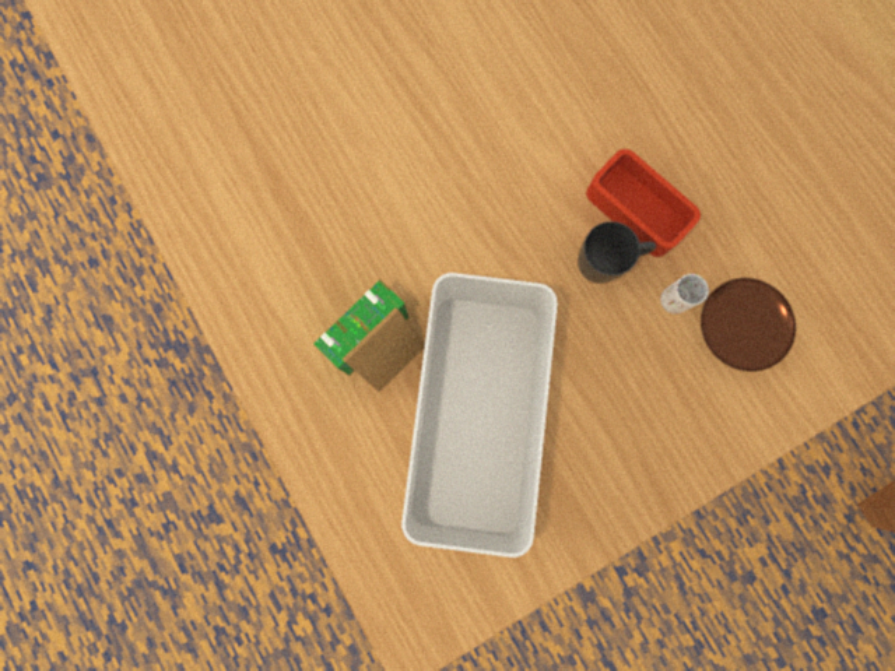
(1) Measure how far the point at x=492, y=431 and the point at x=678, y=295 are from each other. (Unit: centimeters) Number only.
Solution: 33.2
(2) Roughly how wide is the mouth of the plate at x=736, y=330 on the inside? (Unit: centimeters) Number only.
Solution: 14.2
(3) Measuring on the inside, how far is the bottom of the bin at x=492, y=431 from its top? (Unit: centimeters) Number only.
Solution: 15.1
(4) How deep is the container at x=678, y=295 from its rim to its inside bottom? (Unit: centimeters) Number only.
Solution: 6.5
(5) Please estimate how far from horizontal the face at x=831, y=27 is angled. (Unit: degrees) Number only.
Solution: 0
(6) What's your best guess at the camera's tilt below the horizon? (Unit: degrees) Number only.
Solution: 81
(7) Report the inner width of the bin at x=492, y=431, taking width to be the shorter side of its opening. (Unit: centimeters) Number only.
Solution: 15.5
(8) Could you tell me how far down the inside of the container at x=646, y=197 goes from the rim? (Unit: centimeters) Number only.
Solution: 4.3
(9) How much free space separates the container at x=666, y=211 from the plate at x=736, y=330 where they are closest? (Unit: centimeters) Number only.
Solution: 8.8
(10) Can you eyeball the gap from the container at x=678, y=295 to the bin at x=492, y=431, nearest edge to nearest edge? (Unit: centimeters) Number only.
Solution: 18.8
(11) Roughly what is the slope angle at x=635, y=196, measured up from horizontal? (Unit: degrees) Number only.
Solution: 0
